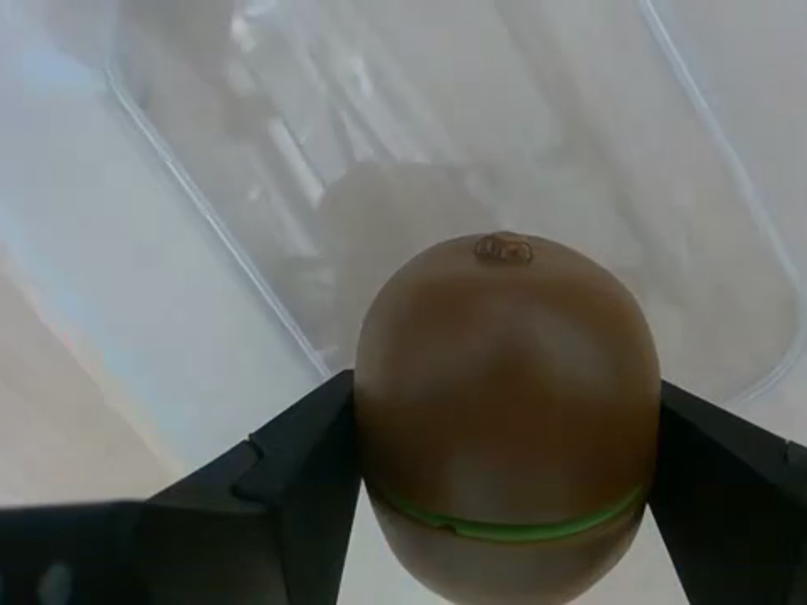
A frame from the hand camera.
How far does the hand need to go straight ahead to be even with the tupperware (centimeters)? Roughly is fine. 4 centimeters
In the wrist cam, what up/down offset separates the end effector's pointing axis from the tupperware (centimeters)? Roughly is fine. up by 2 centimeters
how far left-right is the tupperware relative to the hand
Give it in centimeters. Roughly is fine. right by 6 centimeters
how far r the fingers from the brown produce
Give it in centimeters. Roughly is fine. 3 centimeters
